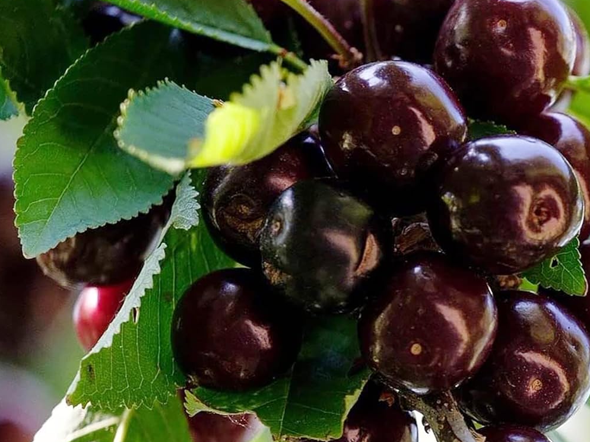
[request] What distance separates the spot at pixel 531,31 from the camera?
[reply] 0.257 meters
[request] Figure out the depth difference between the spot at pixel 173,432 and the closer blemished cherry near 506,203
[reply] 0.073 meters
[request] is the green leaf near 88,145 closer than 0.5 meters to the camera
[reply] yes
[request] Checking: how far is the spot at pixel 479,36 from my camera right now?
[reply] 0.256 meters
